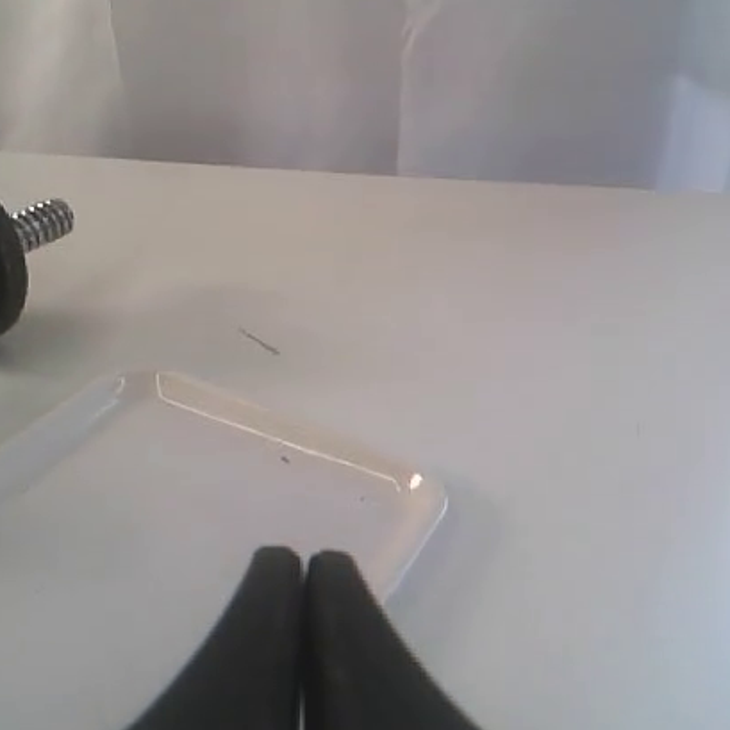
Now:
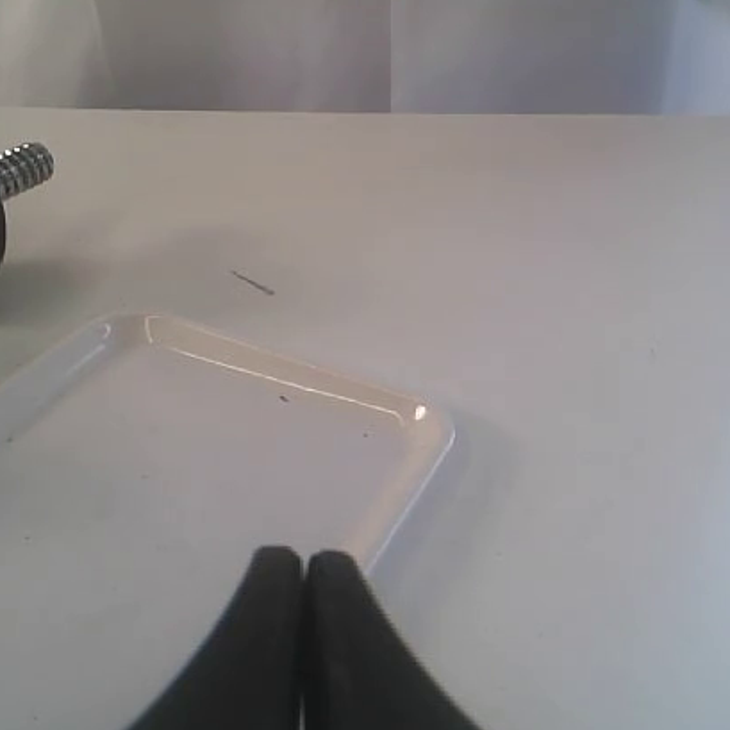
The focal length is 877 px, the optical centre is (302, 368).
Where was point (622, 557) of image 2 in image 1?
[602, 633]
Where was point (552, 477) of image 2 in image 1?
[539, 550]
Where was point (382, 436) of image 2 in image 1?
[379, 502]
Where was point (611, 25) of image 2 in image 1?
[611, 101]
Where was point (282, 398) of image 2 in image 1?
[285, 460]
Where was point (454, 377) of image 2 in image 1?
[449, 445]
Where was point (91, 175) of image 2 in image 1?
[107, 225]
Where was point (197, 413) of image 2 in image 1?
[203, 471]
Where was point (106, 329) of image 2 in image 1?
[118, 382]
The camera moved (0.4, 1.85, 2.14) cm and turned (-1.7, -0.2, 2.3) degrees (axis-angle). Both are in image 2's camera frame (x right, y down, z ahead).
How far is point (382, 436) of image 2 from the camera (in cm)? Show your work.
In image 1: (379, 502)
Lens distortion: small
Without the rotation = (379, 502) rotated by (1.7, 0.2, -2.3) degrees = (387, 472)
Disparity in y = 472 - 436 = 36 px
Pixels from centre = 472 - 368 = 104 px
Depth = (focal length · move down - pixels from centre · move ahead) / disparity = (877 · 1.85 - 104 · 2.14) / 36 = (1622.45 - 222.56) / 36 = 1399.89 / 36 = 38.9 cm
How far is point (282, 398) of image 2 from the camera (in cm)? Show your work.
In image 1: (285, 460)
Lens distortion: small
Without the rotation = (285, 460) rotated by (1.7, 0.2, -2.3) degrees = (291, 434)
Disparity in y = 434 - 398 = 36 px
Pixels from centre = 434 - 368 = 66 px
Depth = (focal length · move down - pixels from centre · move ahead) / disparity = (877 · 1.85 - 66 · 2.14) / 36 = (1622.45 - 141.24) / 36 = 1481.21 / 36 = 41.1 cm
